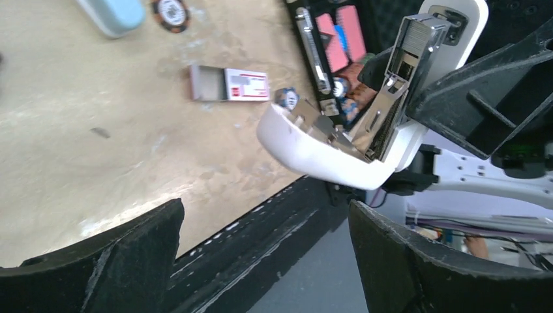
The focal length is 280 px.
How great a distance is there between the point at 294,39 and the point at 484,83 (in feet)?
1.122

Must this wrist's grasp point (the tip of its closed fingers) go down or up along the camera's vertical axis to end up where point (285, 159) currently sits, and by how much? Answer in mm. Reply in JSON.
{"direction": "up", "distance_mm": 24}

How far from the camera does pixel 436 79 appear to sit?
137mm

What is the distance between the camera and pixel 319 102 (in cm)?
47.5

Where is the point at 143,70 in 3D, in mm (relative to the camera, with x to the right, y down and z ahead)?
(-130, -84, 262)

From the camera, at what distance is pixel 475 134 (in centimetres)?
16.1

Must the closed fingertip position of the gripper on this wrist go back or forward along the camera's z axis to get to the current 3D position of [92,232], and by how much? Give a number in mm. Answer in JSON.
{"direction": "forward", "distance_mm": 83}

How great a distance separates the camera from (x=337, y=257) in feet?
1.673

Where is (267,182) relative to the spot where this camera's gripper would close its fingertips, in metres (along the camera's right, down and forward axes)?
(-0.011, 0.008, 0.240)

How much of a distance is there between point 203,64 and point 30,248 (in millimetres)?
225

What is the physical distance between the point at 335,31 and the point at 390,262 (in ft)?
1.512

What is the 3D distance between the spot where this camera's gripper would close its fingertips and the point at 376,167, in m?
0.064

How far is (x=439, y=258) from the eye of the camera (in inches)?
2.86

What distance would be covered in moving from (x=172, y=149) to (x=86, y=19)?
130 millimetres

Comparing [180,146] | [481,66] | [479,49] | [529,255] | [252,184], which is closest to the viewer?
[481,66]

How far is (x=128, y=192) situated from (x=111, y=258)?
0.629 ft

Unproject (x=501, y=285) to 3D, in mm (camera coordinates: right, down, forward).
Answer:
(38, 22, 47)

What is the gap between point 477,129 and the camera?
15.9cm

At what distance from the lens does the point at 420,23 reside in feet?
0.386

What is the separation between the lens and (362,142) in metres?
0.152

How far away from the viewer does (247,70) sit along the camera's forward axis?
36.1 cm

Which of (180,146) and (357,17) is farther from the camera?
(357,17)

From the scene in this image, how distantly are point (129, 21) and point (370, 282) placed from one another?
24.6cm

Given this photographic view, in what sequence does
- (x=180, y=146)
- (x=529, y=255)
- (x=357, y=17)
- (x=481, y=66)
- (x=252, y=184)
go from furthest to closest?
(x=529, y=255) → (x=357, y=17) → (x=252, y=184) → (x=180, y=146) → (x=481, y=66)

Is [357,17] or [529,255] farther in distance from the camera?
[529,255]

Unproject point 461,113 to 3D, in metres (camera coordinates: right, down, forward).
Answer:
(0.093, -0.024, 0.143)

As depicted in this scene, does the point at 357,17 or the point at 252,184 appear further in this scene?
the point at 357,17
